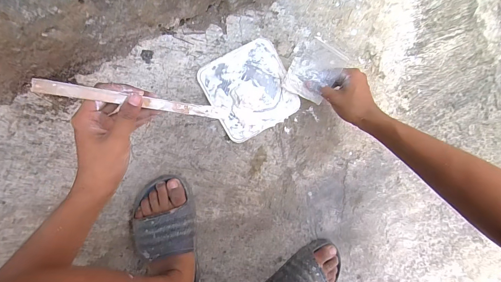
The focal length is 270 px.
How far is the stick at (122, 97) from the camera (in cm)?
34.5
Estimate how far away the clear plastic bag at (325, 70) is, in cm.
47.8
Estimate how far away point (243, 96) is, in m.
0.51
